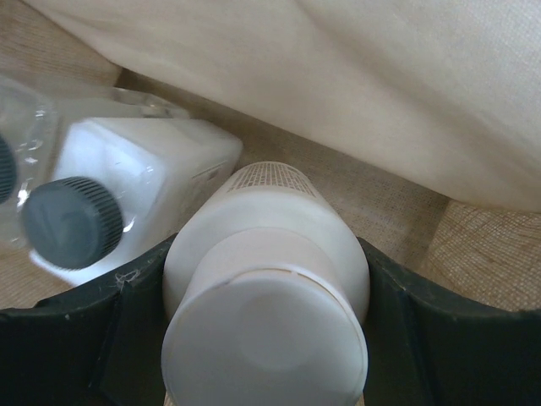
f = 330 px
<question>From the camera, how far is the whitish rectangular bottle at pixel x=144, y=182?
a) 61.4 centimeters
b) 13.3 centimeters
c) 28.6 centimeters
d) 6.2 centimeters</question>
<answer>b</answer>
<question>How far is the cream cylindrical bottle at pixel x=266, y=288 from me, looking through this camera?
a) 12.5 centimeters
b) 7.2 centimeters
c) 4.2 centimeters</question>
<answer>b</answer>
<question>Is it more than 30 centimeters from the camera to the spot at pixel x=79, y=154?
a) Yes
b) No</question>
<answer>b</answer>
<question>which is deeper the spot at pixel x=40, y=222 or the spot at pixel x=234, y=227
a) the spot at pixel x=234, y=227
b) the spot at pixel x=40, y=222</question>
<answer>b</answer>
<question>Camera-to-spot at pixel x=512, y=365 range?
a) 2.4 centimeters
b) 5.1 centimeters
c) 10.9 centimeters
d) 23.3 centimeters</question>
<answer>b</answer>
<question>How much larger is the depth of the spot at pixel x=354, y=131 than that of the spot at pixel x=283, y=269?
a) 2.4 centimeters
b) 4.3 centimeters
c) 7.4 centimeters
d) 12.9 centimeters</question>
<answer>d</answer>
